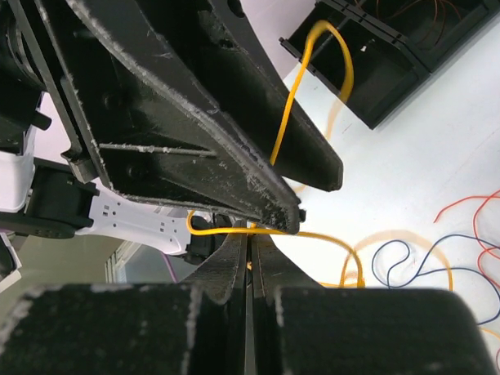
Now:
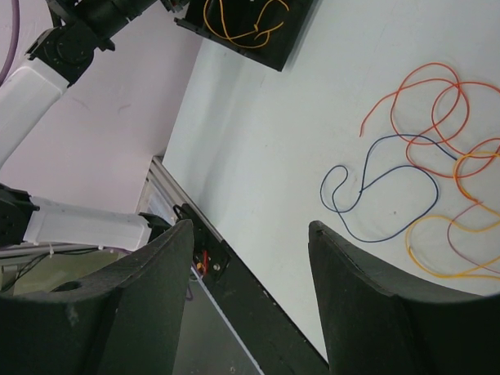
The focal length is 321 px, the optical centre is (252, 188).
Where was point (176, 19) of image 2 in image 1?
[281, 38]
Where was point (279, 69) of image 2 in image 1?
[371, 127]
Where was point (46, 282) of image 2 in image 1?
hidden
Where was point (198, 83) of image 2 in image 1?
hidden
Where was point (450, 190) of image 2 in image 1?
out of view
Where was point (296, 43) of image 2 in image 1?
[395, 108]
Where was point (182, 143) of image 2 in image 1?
hidden
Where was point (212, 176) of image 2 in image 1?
hidden
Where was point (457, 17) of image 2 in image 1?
out of view
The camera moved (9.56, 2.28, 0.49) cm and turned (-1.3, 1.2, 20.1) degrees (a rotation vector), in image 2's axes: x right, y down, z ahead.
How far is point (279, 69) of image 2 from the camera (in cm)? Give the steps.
Match in image 1: (371, 127)
Lens distortion: small
With the camera's turn undone = (371, 127) rotated by (1.3, -1.2, -20.1) degrees = (335, 84)
Shift in x = 335 - 279 = 56 px
Pixels from centre = 335 - 252 = 83 px
Depth = (focal length * move right - pixels from centre * move ahead) / shift = (321 * 9.56 - 83 * 0.49) / 56 = (3068.76 - 40.67) / 56 = 3028.09 / 56 = 54.1 cm
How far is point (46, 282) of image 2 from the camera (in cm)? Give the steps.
Match in image 1: hidden, so can't triangulate
Depth ~ 86.4 cm
